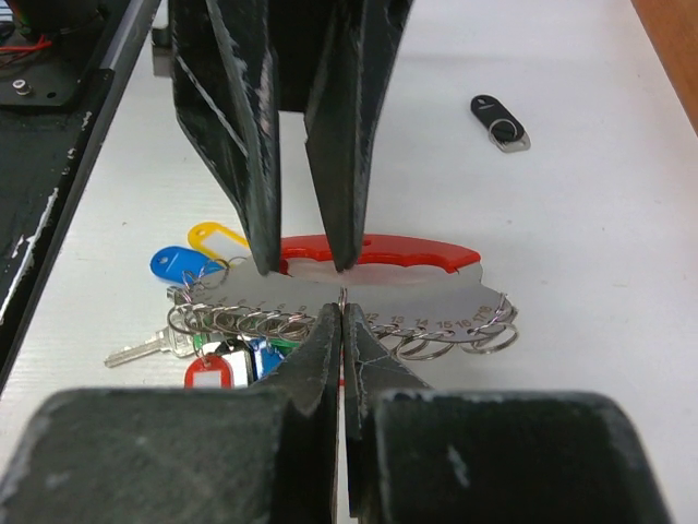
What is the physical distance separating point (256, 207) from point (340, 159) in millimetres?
32

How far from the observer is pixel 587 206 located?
265mm

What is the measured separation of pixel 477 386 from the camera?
0.690 ft

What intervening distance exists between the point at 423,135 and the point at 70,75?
0.258 m

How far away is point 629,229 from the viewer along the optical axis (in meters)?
0.257

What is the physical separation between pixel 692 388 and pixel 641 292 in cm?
5.4

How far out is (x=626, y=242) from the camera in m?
0.253

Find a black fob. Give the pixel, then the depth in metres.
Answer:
(501,119), 0.289 metres

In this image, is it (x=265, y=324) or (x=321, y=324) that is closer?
(x=321, y=324)

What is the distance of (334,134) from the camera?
0.141 metres

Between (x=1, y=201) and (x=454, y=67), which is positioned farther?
(x=454, y=67)

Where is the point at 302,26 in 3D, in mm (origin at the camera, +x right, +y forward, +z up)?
(-16, 146, 82)

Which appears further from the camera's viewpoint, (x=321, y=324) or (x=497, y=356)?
(x=497, y=356)

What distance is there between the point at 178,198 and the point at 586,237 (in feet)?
0.823

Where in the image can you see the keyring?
(414, 254)

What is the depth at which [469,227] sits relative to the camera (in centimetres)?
25.6

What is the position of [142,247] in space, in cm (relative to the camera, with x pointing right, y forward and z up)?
(-12.1, 24.7, 0.9)

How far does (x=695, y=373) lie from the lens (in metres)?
0.215

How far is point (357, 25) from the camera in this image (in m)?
0.124
